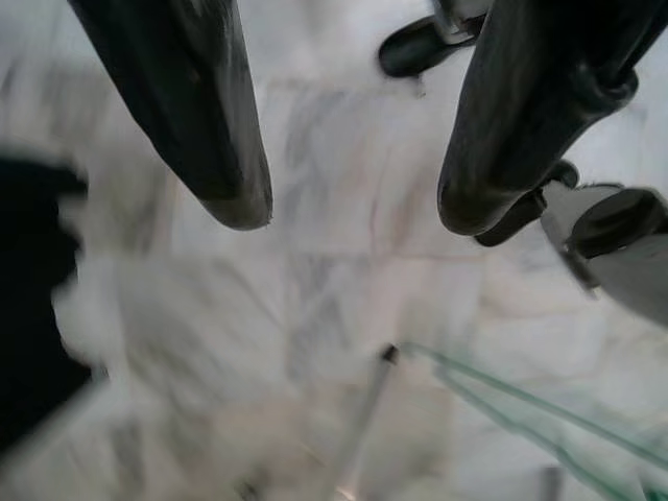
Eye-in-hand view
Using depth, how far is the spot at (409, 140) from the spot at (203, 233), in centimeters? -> 39.3
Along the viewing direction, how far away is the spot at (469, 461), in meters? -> 0.868
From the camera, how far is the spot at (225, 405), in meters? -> 0.844
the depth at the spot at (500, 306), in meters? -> 0.777
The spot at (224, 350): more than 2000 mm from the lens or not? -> No
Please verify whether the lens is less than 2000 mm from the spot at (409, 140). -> Yes
